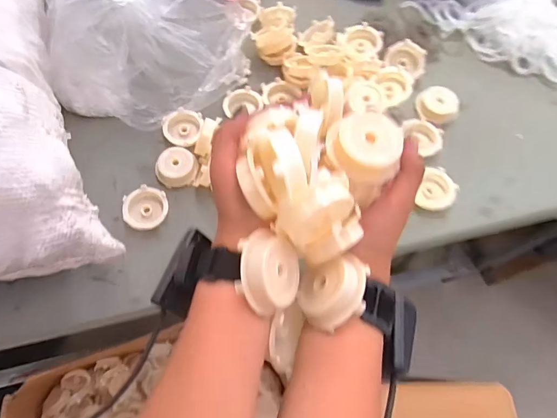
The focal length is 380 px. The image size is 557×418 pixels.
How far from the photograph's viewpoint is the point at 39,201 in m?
0.347

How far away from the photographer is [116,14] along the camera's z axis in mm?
474

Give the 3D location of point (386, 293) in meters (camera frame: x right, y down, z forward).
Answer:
(0.081, 0.065, 0.299)

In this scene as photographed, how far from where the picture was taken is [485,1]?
2.198 ft

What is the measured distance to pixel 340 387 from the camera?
0.256m

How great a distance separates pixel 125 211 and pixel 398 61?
18.06 inches

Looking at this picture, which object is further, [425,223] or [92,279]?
[425,223]

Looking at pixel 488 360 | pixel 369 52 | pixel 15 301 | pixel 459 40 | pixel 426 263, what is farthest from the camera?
pixel 488 360

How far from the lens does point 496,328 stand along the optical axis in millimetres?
1234

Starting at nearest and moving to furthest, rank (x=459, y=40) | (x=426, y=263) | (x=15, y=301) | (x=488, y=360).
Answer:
(x=15, y=301)
(x=459, y=40)
(x=426, y=263)
(x=488, y=360)

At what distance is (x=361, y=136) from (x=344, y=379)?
0.174 m

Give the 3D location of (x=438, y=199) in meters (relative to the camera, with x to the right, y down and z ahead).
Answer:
(0.209, -0.010, 0.538)

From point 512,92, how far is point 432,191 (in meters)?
0.250

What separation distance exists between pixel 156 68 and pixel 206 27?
3.73 inches

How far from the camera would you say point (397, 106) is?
1.962 feet

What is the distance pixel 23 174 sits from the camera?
1.113 ft

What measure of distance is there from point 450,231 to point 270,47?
36.5 centimetres

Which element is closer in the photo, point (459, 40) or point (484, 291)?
point (459, 40)

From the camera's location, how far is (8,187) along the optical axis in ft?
1.072

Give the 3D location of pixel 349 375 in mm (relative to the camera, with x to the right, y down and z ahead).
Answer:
(47, 114, 260)

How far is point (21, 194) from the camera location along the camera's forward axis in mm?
333

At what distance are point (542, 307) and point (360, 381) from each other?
115.4 centimetres

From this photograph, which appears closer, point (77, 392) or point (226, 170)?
point (226, 170)
